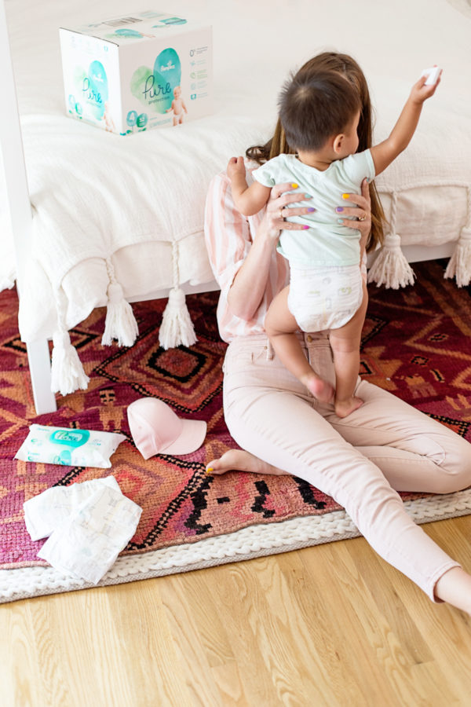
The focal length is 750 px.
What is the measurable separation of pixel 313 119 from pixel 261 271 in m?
0.32

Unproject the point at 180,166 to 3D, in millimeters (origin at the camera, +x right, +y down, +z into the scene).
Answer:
(-113, -381, 1528)

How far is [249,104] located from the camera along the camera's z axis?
1768 millimetres

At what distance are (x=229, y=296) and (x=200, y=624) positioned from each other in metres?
0.61

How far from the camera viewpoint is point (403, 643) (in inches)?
46.7

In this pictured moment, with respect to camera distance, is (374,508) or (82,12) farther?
(82,12)

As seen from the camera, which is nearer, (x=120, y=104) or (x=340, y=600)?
(x=340, y=600)

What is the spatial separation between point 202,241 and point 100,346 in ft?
1.58

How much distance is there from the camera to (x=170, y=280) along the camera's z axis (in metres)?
1.58

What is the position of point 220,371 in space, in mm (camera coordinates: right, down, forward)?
(-37, 44, 1802)

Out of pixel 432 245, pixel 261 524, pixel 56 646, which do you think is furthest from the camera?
pixel 432 245

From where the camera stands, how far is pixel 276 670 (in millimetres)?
1144

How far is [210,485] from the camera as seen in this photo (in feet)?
4.83

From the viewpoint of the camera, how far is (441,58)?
210 cm

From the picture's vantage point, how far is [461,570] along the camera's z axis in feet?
3.84

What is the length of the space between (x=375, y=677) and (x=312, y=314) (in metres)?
0.60

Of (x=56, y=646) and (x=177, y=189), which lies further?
(x=177, y=189)

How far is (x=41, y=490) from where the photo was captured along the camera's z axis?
1450mm

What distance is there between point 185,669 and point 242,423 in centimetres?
47

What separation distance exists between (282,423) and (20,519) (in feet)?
1.70

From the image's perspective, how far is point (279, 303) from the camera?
140 centimetres

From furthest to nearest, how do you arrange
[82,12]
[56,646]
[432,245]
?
[82,12]
[432,245]
[56,646]

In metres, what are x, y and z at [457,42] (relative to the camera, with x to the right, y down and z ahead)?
(0.65, -0.92, 2.21)
